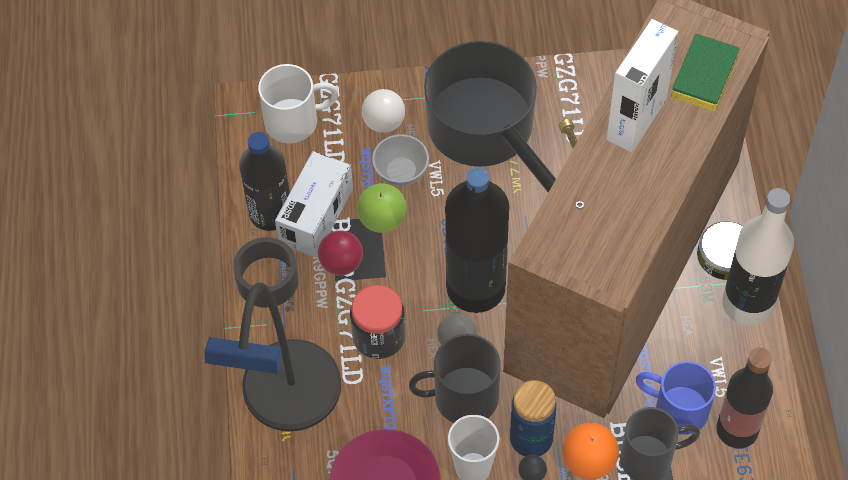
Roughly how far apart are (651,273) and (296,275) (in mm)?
566

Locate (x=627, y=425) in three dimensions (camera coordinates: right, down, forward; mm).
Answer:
(277, 252, 2551)

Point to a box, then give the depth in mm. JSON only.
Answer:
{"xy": [314, 203], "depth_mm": 2761}

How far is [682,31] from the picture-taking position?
2.59 meters

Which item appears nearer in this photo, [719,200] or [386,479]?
[386,479]

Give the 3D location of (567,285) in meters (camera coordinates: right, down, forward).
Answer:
(0.183, 0.058, 2.395)

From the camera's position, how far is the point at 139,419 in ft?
10.93

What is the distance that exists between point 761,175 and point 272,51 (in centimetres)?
98.7

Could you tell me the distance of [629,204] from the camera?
2.45 m

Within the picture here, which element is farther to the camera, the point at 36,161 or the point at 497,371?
the point at 36,161

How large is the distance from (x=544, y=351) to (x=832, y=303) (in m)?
0.86

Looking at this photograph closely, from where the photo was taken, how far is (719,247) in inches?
108.42

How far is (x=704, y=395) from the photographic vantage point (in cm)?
265.9

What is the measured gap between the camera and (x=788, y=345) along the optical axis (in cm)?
271.3

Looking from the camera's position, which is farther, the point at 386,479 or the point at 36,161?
the point at 36,161

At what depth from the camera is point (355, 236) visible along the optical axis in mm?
2760

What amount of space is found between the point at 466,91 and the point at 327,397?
0.57 meters

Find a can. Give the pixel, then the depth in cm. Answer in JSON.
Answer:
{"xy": [718, 248], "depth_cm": 275.3}

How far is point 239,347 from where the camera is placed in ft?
7.43
